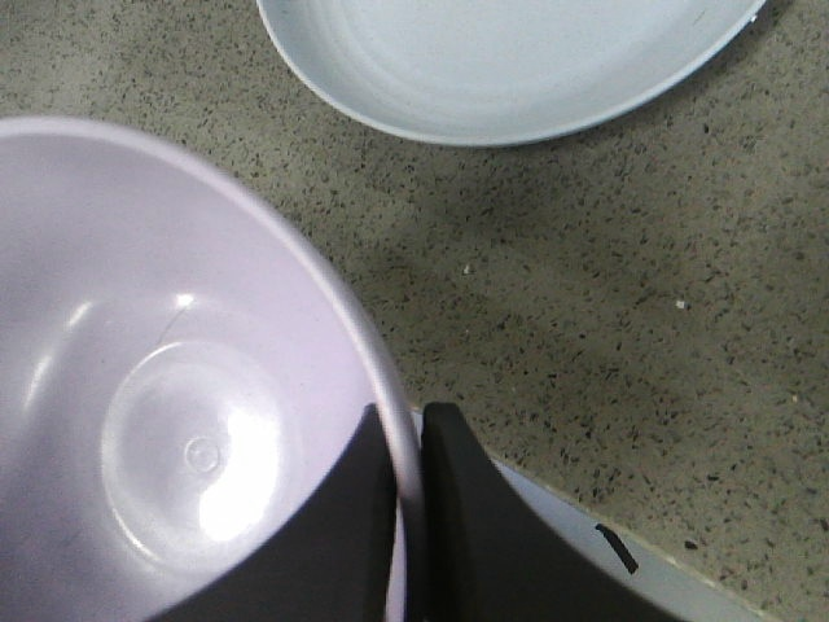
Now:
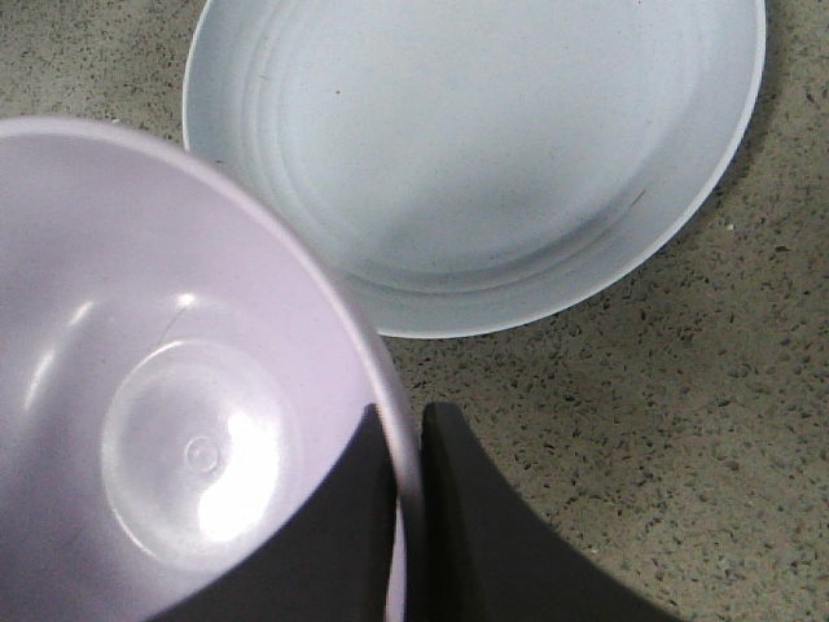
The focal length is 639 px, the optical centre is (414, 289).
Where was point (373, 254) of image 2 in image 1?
[443, 83]
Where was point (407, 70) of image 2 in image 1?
out of view
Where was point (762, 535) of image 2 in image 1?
out of view
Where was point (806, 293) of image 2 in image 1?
out of view
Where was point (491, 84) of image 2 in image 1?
out of view
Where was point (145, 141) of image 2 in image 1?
moved
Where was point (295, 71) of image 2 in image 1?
out of view
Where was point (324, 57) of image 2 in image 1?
out of view
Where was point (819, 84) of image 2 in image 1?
out of view
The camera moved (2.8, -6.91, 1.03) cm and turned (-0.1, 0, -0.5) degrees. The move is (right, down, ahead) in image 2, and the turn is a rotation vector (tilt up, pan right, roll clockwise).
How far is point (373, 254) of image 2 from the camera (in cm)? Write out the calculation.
In image 1: (443, 83)
Lens distortion: small
With the camera's turn undone = (443, 83) rotated by (0.1, 0, 0.5) degrees = (445, 82)
Shift in y = 82 - 254 = -172 px
Pixels from centre = 82 - 289 = -207 px
Depth = (focal length · move down - pixels from centre · move ahead) / shift = (639 · (-6.91) - (-207) · 1.03) / (-172) = (-4415.49 - (-213.21)) / (-172) = -4202.28 / (-172) = 24.4 cm
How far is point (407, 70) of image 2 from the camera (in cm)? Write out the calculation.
In image 1: out of view, so can't triangulate
Estimated depth ≈ 26.8 cm
